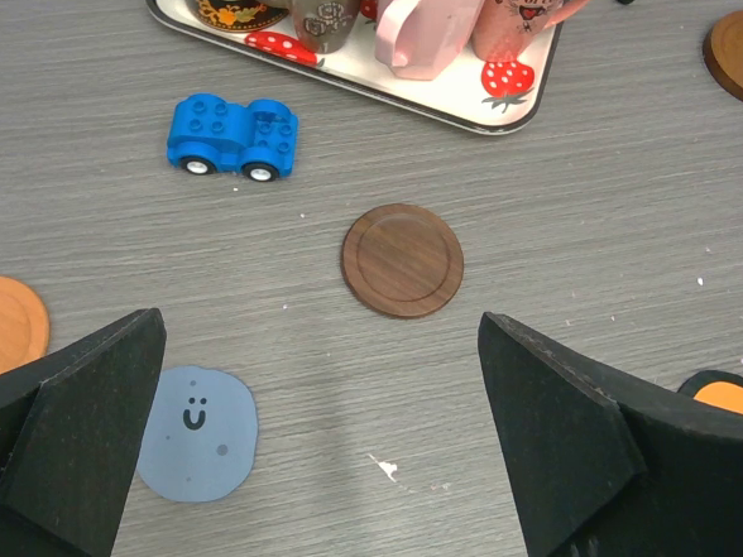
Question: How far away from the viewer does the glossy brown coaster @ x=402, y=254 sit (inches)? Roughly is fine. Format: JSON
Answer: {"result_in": 16}

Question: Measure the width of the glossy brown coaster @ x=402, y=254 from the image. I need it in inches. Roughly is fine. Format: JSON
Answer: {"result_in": 3}

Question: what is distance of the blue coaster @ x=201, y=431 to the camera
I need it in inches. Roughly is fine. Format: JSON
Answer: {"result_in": 14}

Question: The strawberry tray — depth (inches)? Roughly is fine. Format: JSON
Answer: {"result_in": 18}

